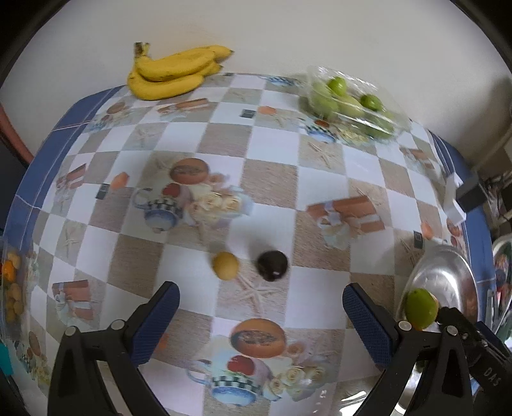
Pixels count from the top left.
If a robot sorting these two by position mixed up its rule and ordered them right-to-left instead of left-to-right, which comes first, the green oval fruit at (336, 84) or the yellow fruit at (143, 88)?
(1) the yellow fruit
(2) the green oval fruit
(2)
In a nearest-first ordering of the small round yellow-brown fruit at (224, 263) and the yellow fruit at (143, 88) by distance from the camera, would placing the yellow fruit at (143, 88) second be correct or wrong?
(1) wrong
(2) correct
(2)
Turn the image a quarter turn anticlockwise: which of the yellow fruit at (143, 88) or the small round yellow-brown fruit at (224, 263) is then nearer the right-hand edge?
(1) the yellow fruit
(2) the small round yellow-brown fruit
(2)
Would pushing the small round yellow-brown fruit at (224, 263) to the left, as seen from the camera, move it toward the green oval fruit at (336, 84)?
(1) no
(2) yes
(1)
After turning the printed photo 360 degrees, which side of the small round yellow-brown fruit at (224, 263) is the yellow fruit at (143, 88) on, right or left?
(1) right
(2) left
(2)
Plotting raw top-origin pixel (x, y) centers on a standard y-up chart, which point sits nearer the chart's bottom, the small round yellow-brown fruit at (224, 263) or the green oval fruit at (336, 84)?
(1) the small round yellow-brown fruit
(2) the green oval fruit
(2)
